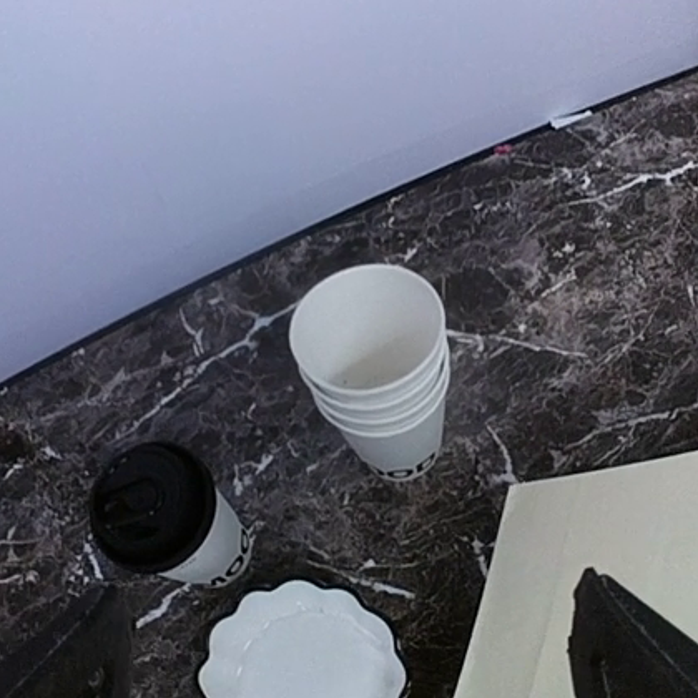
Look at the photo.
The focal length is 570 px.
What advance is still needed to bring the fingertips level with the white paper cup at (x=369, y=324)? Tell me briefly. 250 mm.
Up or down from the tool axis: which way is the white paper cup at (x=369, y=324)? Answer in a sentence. Go down.
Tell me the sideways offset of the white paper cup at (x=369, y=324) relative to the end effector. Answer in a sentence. It comes to 15 mm to the right.
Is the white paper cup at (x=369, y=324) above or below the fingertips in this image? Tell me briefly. The white paper cup at (x=369, y=324) appears above the fingertips in the image.
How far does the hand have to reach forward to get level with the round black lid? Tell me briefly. The round black lid: 188 mm.
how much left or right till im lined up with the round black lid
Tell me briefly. Maybe 115 mm to the left.
